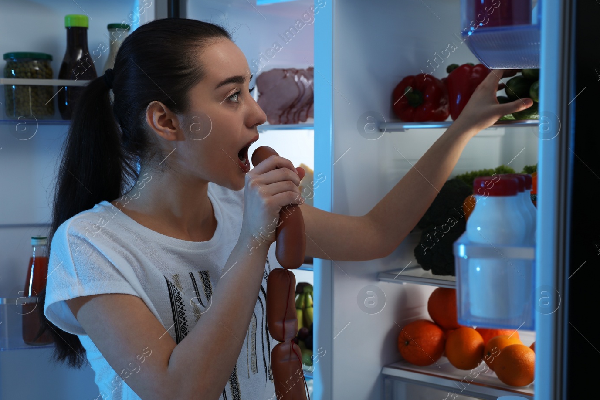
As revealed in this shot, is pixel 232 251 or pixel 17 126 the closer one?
pixel 232 251

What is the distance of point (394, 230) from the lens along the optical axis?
1.32m

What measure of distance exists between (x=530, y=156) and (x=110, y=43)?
1.10m

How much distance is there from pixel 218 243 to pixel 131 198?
0.61 feet

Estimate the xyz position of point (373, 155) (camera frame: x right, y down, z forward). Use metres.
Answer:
(0.17, -0.10, 1.43)

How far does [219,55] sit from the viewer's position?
1.08 metres

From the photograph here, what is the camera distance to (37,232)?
165cm

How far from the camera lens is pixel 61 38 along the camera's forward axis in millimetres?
1643

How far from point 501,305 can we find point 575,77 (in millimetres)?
259

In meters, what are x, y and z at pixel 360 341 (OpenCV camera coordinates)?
(0.13, 0.32, 1.40)

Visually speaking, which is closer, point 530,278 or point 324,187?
point 530,278

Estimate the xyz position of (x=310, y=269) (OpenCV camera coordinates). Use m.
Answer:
(0.02, 0.16, 1.49)

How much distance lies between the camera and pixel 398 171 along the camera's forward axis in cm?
151

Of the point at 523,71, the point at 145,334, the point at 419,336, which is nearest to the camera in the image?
the point at 145,334

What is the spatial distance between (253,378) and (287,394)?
138 mm

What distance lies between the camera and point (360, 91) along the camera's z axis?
4.50 feet

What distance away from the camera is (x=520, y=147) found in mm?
1618

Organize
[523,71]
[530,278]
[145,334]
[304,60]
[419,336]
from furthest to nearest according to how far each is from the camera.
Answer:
[304,60] → [419,336] → [523,71] → [145,334] → [530,278]

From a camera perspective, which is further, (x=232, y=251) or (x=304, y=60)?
(x=304, y=60)

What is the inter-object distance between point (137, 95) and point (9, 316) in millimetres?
767

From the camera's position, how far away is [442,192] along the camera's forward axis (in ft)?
4.59

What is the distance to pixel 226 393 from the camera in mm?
1128

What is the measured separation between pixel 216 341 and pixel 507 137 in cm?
101
